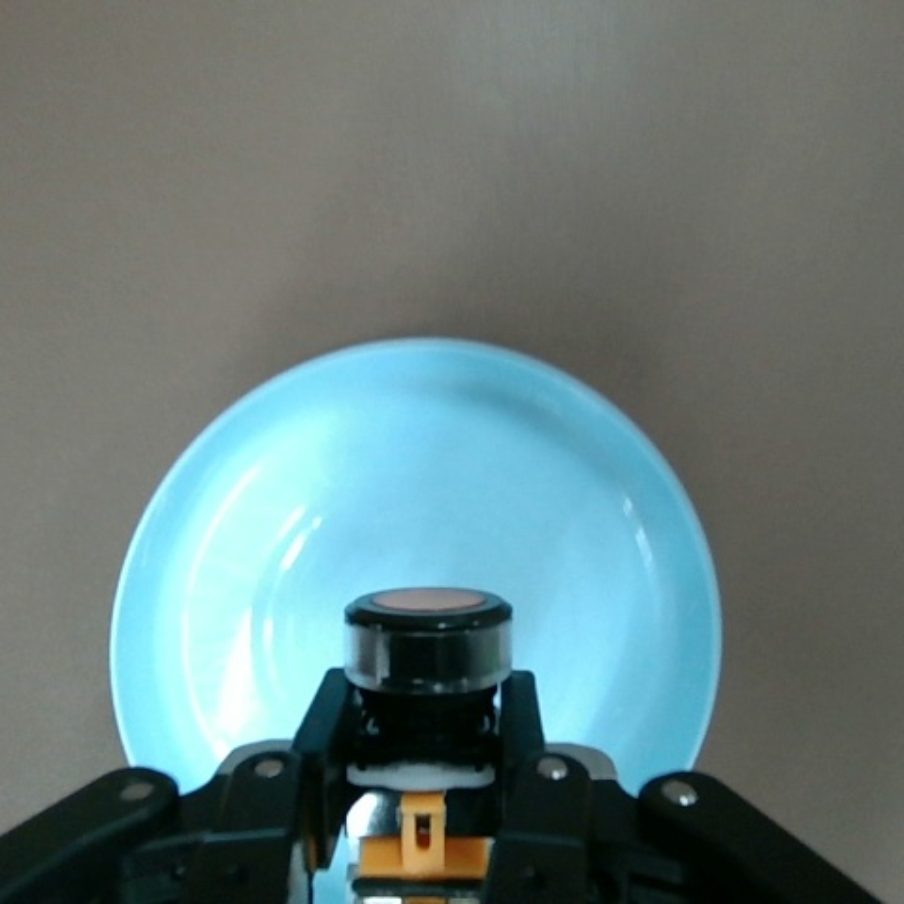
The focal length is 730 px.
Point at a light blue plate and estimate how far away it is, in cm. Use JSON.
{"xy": [411, 462], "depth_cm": 23.2}
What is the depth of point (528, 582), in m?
0.236
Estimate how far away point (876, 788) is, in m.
0.261
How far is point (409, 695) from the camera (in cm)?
13.4
